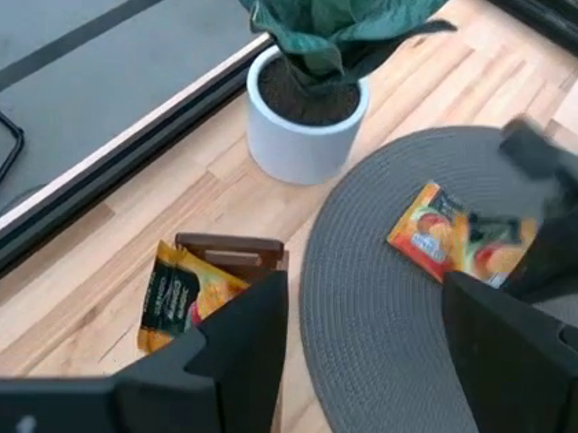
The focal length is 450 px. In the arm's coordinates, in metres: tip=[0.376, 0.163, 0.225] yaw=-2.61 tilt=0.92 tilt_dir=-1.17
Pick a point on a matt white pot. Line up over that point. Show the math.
Matt white pot: at (300, 151)
Spot straight below the gripper: (286, 421)
Offset right in the image ~ -0.003 m
Offset up in the image ~ 0.184 m
Image right, in the arm's axes = (cos(yaw), sin(yaw)) = (cos(-2.61), sin(-2.61)) = (-0.862, -0.507)
Image up, in the arm's axes = (-sin(yaw), cos(yaw)) = (0.507, -0.862)
Move = offset right * image right + offset up * image up = -0.003 * (-0.862, -0.507) + 0.184 * (0.507, -0.862) = (0.096, -0.157) m
New position = tip + move = (0.376, 0.163) + (0.096, -0.157) = (0.472, 0.006) m
Distance to move = sqrt(0.096**2 + (-0.157)**2) = 0.184 m
Lined up to begin with (within 0.02 m)? 0.184 >= 0.02, so no
